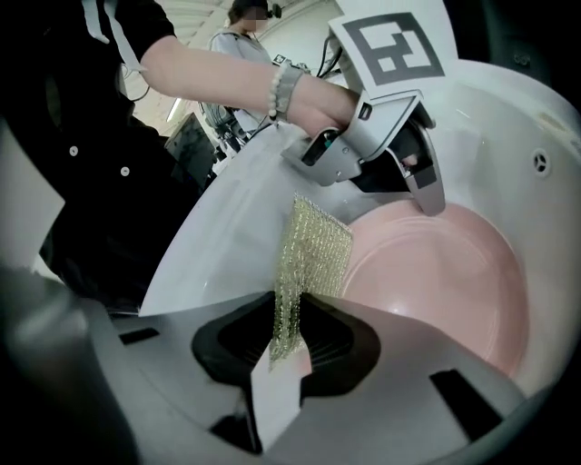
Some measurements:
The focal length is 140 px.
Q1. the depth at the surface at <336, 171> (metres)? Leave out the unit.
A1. 0.117

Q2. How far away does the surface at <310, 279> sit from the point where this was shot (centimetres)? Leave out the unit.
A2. 11.3

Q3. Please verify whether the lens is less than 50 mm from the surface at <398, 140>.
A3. no

